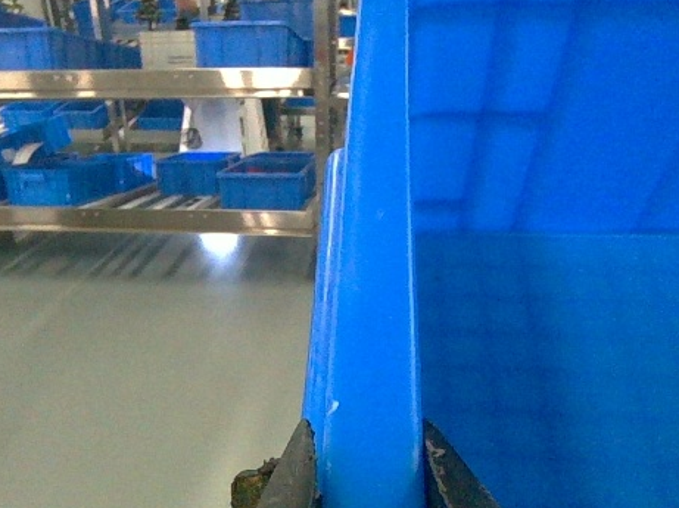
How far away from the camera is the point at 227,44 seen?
196.4cm

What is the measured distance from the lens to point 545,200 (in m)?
0.310

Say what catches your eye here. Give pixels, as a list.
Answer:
- shiny metal shelf rack (92, 83)

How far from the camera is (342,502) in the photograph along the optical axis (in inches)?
3.28

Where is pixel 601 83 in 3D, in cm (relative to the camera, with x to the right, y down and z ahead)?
(10.5, -6.8, 25.2)

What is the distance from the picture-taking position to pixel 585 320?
296 mm

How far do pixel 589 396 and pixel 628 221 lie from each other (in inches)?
3.95

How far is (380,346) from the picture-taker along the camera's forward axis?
103 millimetres

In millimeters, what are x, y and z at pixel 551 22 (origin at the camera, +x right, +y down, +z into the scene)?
(78, -85, 232)

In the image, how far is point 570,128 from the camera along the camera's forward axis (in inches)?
10.77

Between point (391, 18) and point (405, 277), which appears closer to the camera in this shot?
point (405, 277)

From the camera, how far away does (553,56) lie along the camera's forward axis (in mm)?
243

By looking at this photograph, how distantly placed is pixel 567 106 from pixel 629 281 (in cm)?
10.2

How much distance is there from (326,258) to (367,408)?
6.0 centimetres

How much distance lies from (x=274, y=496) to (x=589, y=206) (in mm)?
279

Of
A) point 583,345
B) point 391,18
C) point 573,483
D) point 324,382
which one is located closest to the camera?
point 324,382

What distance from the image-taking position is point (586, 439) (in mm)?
258

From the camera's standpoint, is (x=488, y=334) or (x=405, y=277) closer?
(x=405, y=277)
